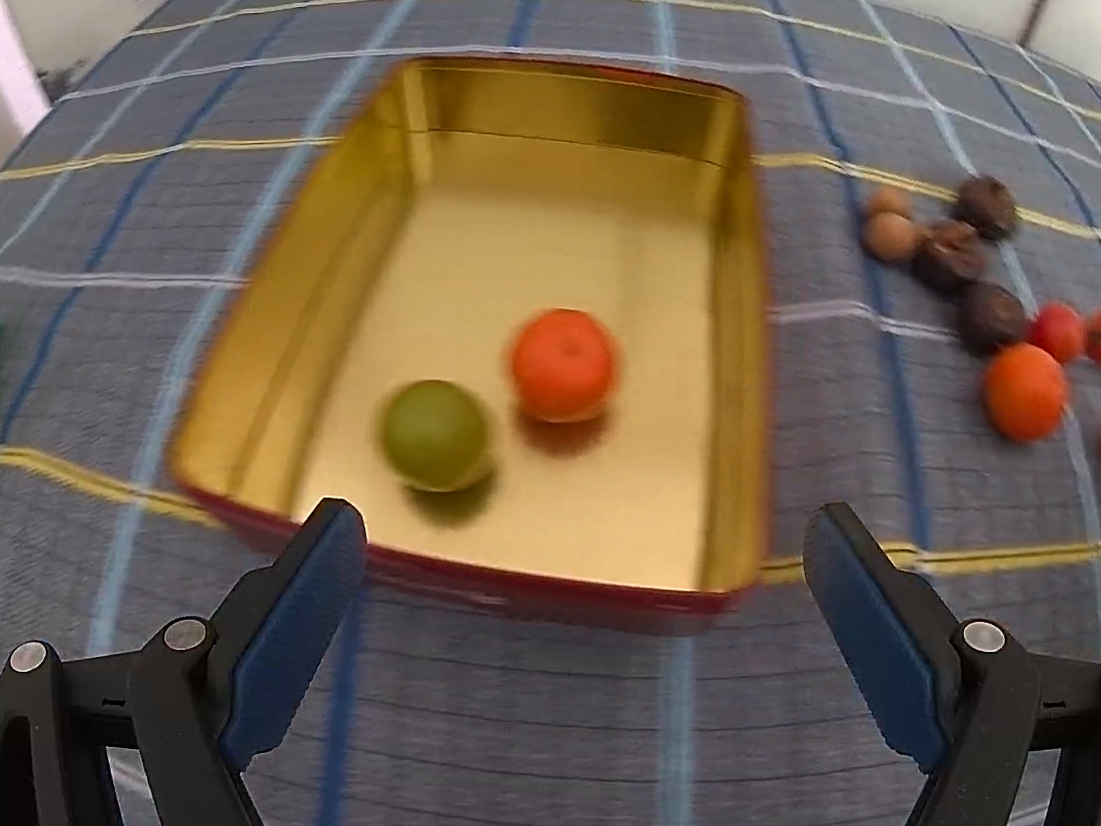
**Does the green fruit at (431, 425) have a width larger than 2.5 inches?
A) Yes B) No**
B) No

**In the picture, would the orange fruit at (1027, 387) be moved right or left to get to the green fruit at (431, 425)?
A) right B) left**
B) left

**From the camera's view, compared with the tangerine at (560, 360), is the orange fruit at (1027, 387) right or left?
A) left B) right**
B) right

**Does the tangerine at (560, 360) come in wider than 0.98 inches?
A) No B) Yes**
B) Yes

